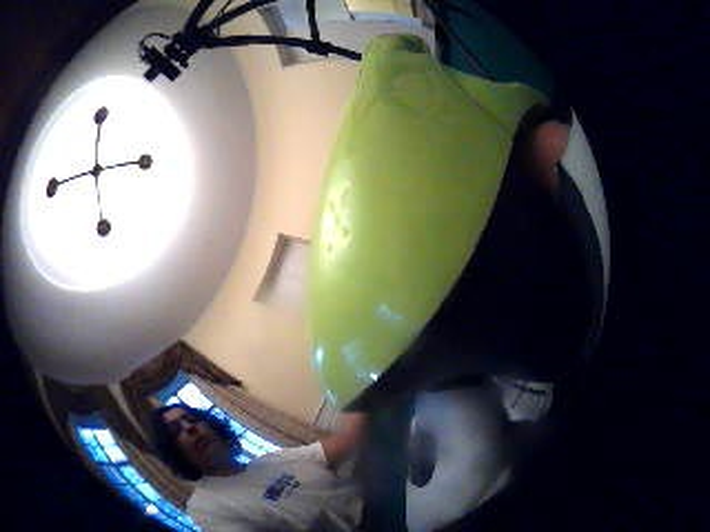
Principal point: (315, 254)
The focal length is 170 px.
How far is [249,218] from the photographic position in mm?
3851

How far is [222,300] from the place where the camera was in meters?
3.278

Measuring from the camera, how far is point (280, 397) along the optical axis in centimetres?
208.3

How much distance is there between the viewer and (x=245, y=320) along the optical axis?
299.1 cm

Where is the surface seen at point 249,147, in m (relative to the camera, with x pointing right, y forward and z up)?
(-1.382, 3.140, 2.295)

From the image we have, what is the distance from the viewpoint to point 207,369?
210.8 centimetres

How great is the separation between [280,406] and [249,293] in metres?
2.157

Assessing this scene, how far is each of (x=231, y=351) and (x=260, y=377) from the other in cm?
72.0

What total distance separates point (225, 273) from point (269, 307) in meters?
1.385

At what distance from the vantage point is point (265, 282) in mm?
3413

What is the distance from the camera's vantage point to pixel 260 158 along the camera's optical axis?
3313 millimetres

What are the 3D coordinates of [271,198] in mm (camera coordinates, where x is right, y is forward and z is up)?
(-918, 3535, 1218)

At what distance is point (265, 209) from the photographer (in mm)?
3665

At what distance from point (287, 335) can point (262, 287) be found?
1130 mm

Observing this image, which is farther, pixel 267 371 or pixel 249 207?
pixel 249 207

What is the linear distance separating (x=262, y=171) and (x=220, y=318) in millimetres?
3186

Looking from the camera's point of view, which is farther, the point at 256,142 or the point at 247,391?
the point at 256,142

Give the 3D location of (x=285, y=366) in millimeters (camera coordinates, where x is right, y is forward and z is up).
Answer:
(-471, 2419, -1804)

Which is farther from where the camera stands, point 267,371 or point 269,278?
point 269,278

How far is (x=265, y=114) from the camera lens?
2783 mm

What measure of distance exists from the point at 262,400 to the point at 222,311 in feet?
6.091
